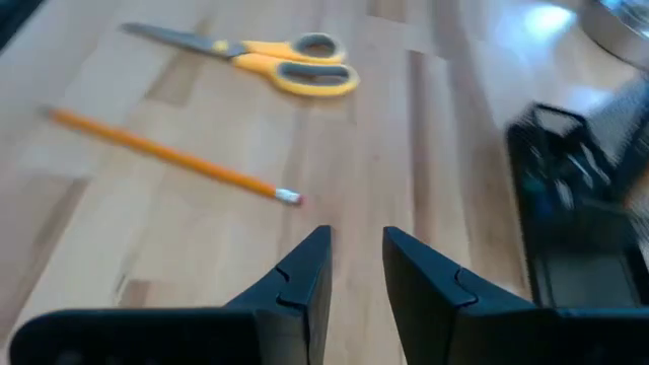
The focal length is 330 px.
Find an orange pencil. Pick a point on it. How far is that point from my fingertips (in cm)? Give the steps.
Where the fingertips would meet: at (363, 240), depth ≈ 10.9 cm
Orange pencil: at (82, 123), depth ≈ 22.0 cm
Ahead = object depth − fingertip depth = 22.0 − 10.9 = 11.1 cm
Right of the fingertips ≈ -17.9 cm
Down from the fingertips ≈ -5.9 cm
Total distance = √(ahead² + right² + down²) = √(11.1² + (-17.9)² + (-5.9)²) = 21.9 cm
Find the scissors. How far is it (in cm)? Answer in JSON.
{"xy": [300, 62], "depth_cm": 28.0}
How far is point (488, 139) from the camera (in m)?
0.301
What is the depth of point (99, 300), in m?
0.177
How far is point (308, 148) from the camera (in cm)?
25.3
